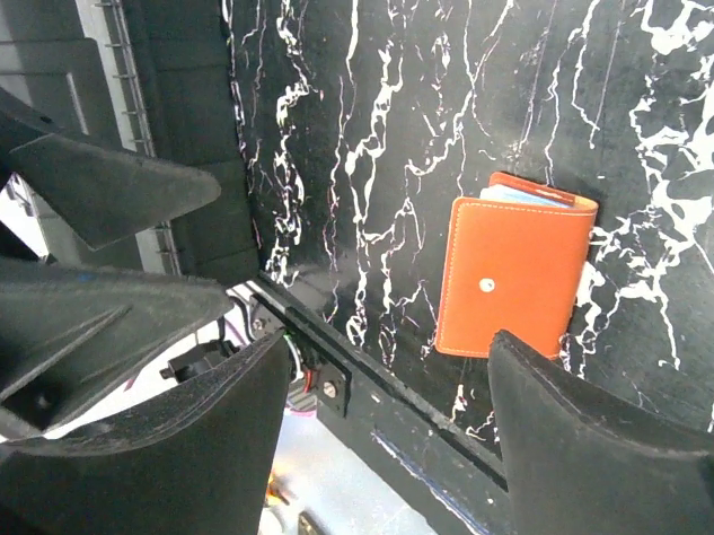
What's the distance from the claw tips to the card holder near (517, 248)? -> roughly 14.8 cm
